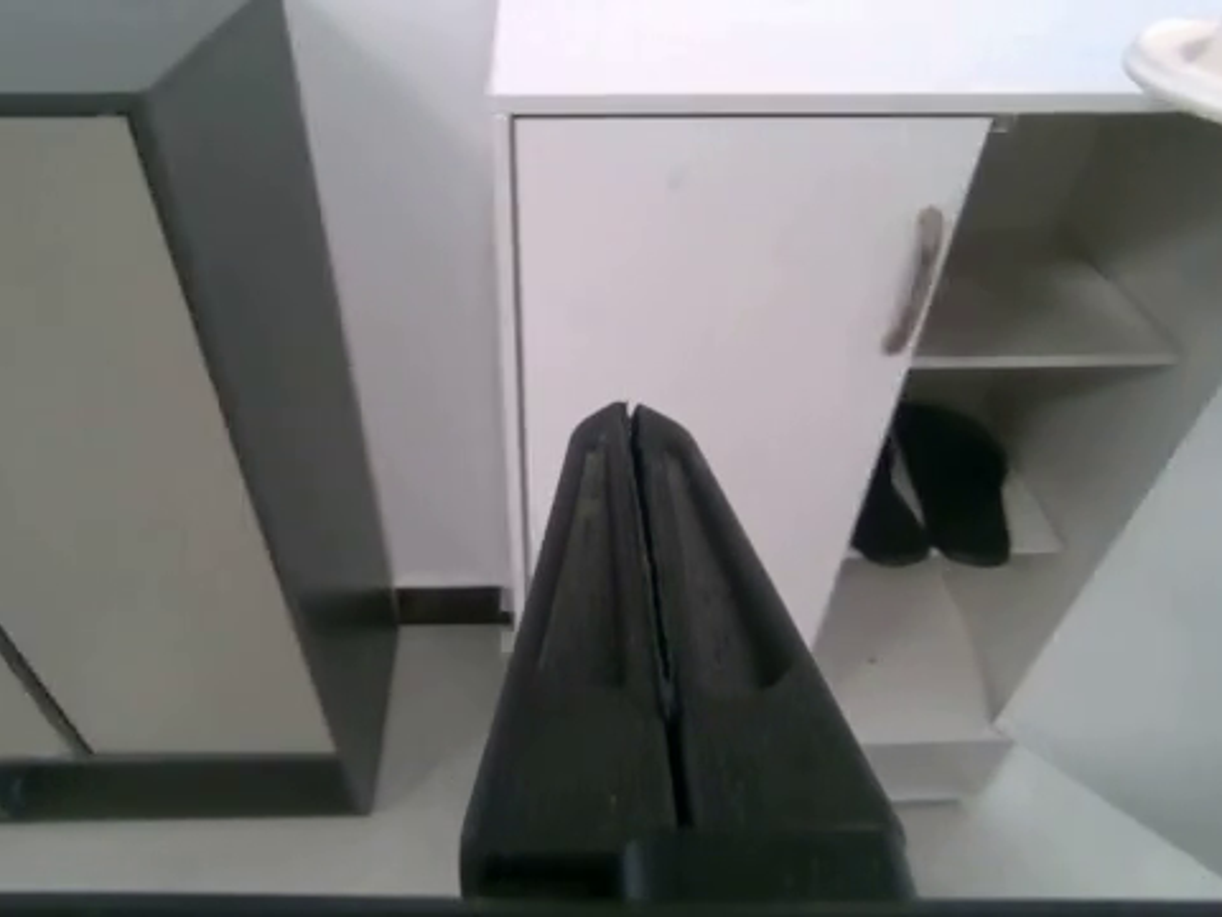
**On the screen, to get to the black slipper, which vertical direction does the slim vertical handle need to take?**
down

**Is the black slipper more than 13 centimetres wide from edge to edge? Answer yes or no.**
No.

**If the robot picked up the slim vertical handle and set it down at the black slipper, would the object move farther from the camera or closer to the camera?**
farther

